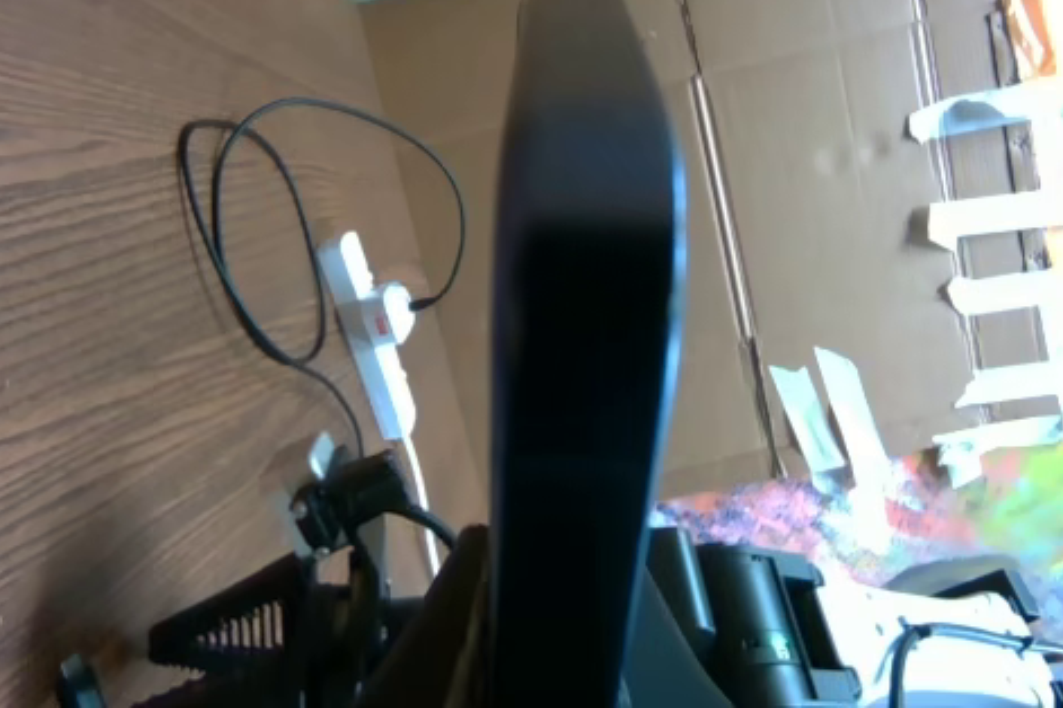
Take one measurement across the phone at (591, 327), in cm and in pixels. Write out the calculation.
True size ≈ 1.2 cm
Endpoints: (492, 323), (677, 332)
Size in the image = √((677 − 492)² + (332 − 323)²) = 185 px
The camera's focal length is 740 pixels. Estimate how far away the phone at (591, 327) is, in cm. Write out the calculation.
Depth = focal length × true size / size in the image = 740 × 1.2 / 185 = 4.8 cm
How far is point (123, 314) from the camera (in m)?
0.368
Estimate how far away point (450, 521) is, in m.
0.894
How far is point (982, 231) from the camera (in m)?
1.030
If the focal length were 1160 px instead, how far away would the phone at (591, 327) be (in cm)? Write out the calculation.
Depth = focal length × true size / size in the image = 1160 × 1.2 / 185 = 7.5 cm
